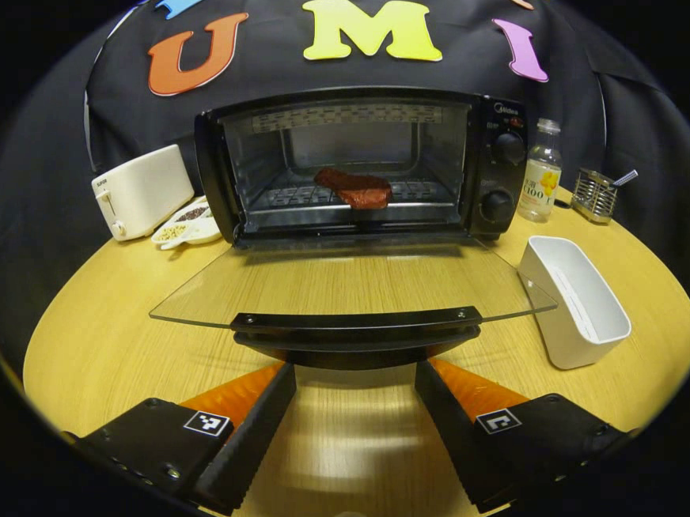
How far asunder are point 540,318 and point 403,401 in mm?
132

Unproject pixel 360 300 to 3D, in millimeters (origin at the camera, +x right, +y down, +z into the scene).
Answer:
(13, 41, 218)

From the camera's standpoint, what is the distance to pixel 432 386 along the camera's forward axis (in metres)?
0.109

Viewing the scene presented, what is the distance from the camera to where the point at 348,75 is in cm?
43.4

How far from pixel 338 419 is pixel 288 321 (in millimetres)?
84

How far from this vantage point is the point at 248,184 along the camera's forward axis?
283 mm

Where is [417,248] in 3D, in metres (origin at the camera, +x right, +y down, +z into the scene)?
(0.081, -0.013, 0.276)

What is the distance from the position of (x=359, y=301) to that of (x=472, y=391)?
0.449 ft

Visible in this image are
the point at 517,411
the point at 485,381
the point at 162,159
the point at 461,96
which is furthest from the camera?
the point at 162,159

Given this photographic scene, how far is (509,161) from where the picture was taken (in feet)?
0.619

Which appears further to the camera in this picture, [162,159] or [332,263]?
[162,159]

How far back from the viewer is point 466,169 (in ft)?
0.695

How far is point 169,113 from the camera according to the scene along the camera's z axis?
42.8 centimetres

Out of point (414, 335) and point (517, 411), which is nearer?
point (517, 411)

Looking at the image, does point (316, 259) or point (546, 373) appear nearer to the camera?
point (546, 373)

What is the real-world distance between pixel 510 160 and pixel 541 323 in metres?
0.171

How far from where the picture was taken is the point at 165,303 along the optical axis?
0.230 m

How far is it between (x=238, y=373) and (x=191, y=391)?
0.150ft

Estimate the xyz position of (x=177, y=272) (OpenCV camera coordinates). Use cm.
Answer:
(-22.1, 2.1, 28.0)

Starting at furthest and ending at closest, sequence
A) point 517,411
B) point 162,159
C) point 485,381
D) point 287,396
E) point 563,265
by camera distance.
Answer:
point 162,159, point 563,265, point 287,396, point 485,381, point 517,411

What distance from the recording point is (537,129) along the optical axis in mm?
244

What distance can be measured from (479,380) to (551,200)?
34.8 cm

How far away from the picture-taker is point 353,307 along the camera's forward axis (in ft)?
0.698
